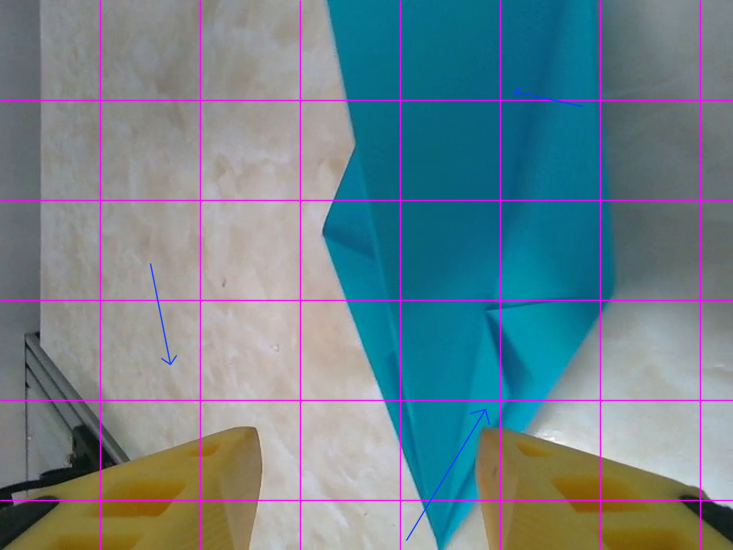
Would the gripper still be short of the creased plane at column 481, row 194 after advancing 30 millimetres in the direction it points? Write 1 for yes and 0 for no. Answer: 1
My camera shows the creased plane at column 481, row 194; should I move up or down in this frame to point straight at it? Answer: up
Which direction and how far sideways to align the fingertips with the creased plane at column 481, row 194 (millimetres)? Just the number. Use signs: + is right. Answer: 35
